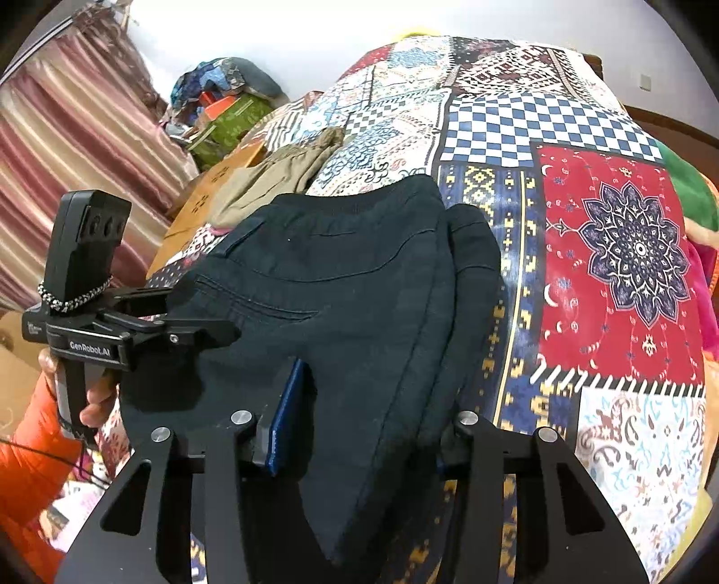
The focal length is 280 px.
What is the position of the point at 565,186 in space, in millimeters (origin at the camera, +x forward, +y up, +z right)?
(155, 88, 167)

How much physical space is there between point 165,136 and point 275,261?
1853 mm

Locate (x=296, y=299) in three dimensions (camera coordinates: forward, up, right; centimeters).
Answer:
(16.3, 0.0, -3.3)

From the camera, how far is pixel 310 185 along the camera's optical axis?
29.6cm

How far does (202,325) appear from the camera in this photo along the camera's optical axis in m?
0.147

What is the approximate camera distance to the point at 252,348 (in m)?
0.151

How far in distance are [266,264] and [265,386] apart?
0.091m

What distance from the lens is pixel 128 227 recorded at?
3.874 ft

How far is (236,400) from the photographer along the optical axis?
141mm

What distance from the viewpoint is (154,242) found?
4.346 ft

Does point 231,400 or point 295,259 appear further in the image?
point 295,259

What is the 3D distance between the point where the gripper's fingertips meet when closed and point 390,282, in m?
0.049

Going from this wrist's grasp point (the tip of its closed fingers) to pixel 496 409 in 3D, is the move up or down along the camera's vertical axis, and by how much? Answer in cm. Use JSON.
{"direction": "down", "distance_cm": 2.2}

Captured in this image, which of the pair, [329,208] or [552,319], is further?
[329,208]

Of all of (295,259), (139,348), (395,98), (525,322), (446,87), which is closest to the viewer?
(139,348)

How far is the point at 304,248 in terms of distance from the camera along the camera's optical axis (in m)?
0.190

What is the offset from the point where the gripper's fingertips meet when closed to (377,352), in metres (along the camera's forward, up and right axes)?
(-0.012, 0.014, 0.010)

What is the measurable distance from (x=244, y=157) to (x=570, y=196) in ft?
2.828

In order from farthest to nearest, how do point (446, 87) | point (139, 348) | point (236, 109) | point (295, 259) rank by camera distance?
point (236, 109) > point (446, 87) > point (295, 259) > point (139, 348)

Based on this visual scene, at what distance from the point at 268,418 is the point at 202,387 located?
100mm

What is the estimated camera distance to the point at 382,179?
23.6 cm

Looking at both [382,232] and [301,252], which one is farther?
[301,252]

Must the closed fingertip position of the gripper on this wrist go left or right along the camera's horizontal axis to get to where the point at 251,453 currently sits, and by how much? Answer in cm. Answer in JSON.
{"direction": "left", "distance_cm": 2.9}

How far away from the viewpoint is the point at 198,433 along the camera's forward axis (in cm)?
7.1

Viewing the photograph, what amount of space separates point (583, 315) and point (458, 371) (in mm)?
104

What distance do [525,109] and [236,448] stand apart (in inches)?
13.72

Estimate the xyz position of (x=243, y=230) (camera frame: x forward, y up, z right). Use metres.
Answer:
(0.211, 0.056, -0.088)
